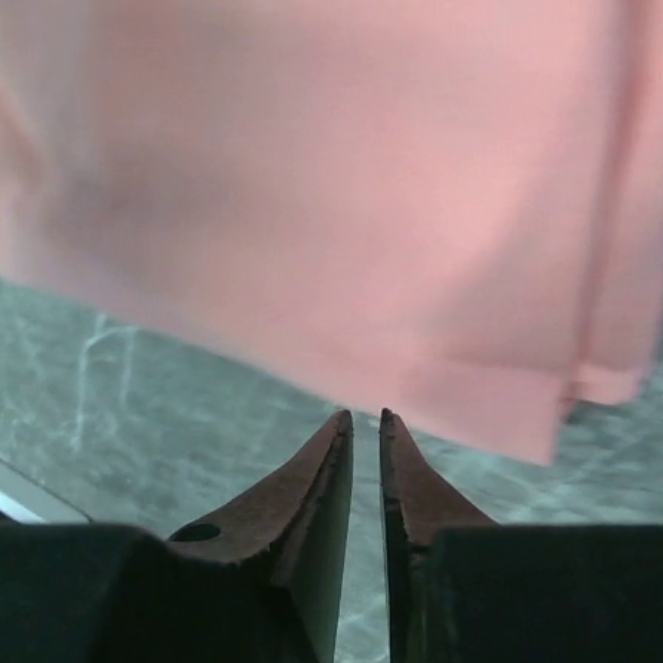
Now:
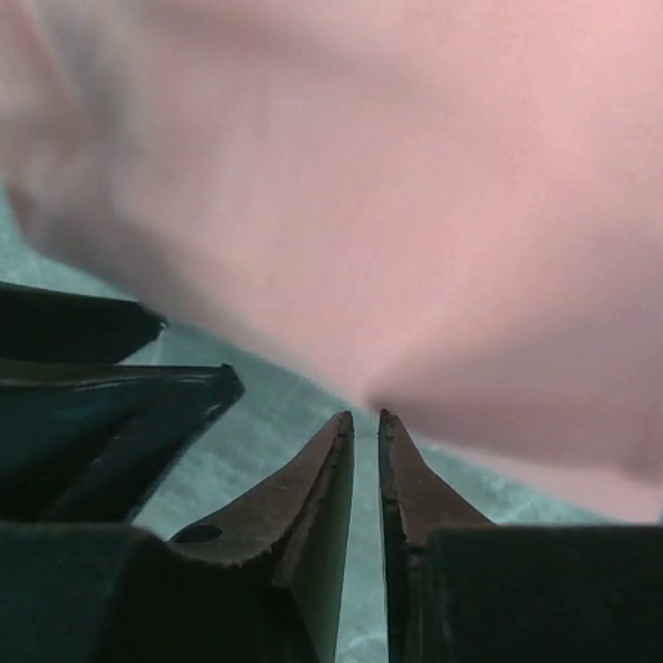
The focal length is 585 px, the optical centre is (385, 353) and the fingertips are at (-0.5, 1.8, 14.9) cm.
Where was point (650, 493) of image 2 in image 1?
[544, 433]
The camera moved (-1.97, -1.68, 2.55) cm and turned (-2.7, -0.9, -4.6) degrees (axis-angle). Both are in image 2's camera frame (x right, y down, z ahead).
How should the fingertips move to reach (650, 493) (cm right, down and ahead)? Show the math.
Match in image 1: (544, 433)
Lens distortion: small
Corrected for the turn = (544, 433) rotated by (2.7, 0.9, 4.6) degrees = (547, 418)
Shift in x = 547 - 650 = -103 px
Pixels from centre = 547 - 385 = 162 px
Depth = (focal length * move right - pixels from centre * move ahead) / shift = (585 * (-1.97) - 162 * 2.55) / (-103) = (-1152.45 - 413.1) / (-103) = -1565.55 / (-103) = 15.2 cm
Right of the camera = (x - centre x) * depth / focal length = (650 - 385) * 15.2 / 585 = 6.9 cm
Down from the camera = (y - centre y) * depth / focal length = (493 - 353) * 15.2 / 585 = 3.6 cm
From the fingertips = (right, down, depth) - fingertips = (6.9, 3.6, 15.2) - (-0.5, 1.8, 14.9) = (7.4, 1.8, 0.3) cm
Would closing now pinch that exact spot? no
